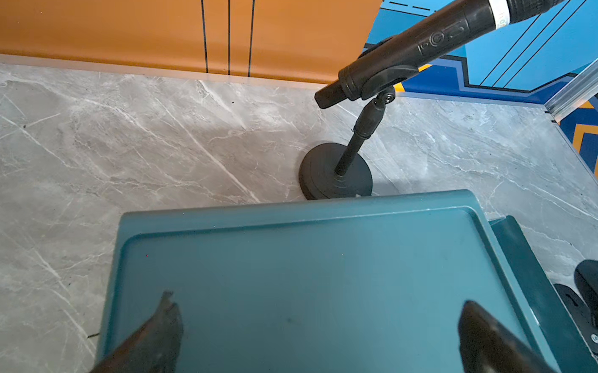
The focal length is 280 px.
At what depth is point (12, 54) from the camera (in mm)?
452

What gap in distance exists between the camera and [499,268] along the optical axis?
16.5 centimetres

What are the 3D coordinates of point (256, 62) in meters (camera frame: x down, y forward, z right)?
(-0.212, 0.506, -0.075)

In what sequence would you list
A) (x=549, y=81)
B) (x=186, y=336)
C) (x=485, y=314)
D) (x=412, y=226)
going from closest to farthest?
(x=485, y=314), (x=186, y=336), (x=412, y=226), (x=549, y=81)

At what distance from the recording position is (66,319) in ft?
1.01

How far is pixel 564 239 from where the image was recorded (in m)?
0.47

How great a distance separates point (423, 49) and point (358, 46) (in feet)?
1.00

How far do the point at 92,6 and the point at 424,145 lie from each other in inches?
22.08

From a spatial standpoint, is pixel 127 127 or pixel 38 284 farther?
pixel 127 127

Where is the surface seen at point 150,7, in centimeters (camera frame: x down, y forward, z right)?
(-24.4, 40.9, -21.3)

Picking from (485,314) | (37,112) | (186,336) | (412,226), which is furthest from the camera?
(37,112)

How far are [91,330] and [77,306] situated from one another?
27mm

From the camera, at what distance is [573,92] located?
2.084 ft

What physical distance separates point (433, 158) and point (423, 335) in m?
0.42

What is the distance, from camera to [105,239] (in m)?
0.34

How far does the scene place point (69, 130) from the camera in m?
0.39

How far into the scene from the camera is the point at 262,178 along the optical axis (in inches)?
16.38

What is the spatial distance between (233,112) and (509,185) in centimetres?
51.5

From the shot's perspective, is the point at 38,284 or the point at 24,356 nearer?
the point at 24,356

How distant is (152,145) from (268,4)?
25.8 cm

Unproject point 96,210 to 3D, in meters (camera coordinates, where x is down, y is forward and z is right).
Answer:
(0.023, 0.356, -0.231)

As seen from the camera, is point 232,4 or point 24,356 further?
point 232,4

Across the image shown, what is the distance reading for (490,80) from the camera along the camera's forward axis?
1.988 feet
